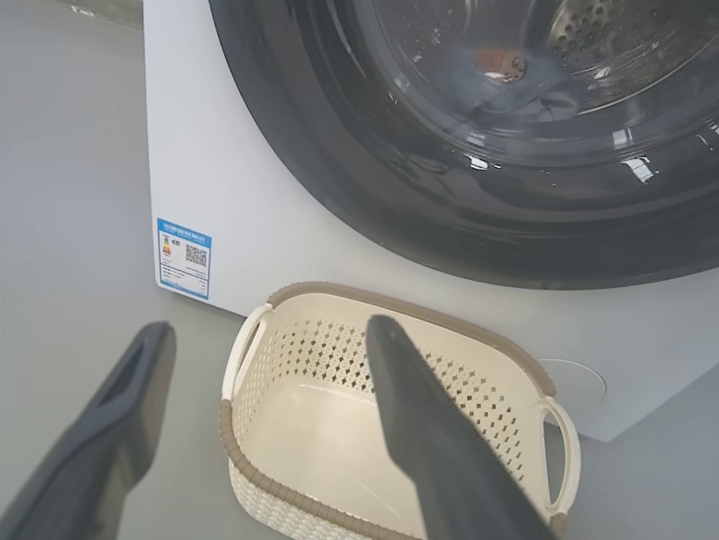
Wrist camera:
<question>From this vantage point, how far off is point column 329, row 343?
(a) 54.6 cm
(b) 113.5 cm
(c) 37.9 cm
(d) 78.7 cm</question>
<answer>a</answer>
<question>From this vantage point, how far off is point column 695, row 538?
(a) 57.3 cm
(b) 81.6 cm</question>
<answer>a</answer>
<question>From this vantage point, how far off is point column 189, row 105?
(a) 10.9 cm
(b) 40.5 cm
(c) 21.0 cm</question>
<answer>b</answer>
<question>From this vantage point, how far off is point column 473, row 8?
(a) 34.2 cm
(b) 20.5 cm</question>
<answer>a</answer>
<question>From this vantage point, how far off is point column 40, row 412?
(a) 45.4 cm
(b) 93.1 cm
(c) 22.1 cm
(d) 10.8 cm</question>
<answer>a</answer>
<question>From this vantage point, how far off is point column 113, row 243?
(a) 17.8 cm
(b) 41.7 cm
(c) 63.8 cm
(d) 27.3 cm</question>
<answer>c</answer>
